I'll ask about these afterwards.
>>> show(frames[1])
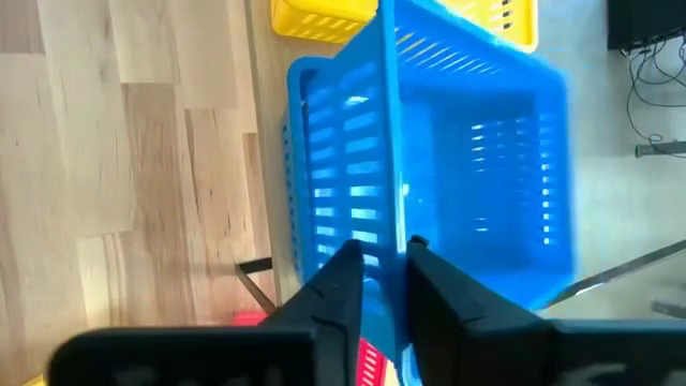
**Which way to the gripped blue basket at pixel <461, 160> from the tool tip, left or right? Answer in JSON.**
{"result": "right"}

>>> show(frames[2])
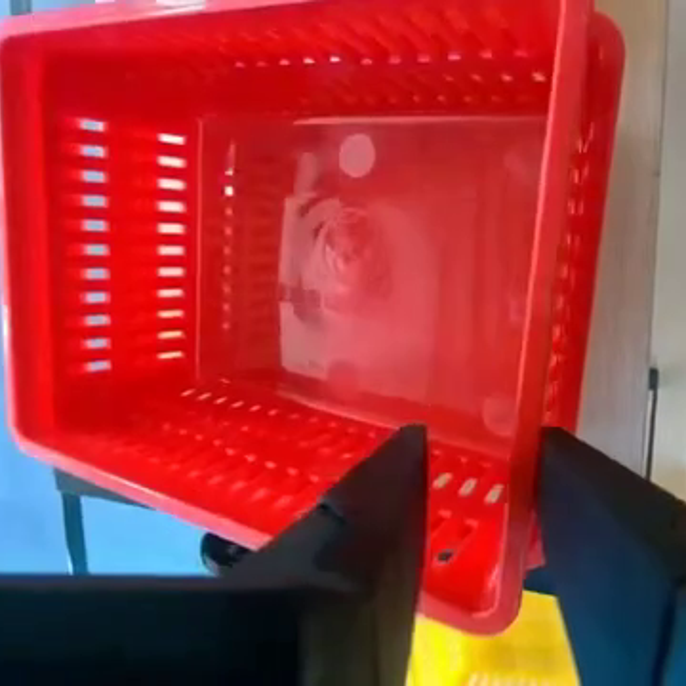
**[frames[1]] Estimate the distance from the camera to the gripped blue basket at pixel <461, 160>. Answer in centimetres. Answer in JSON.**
{"result_cm": 23.2}

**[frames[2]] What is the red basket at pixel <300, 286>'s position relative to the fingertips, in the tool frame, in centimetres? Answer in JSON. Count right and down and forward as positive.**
{"right_cm": -5.6, "down_cm": -0.4, "forward_cm": 10.6}

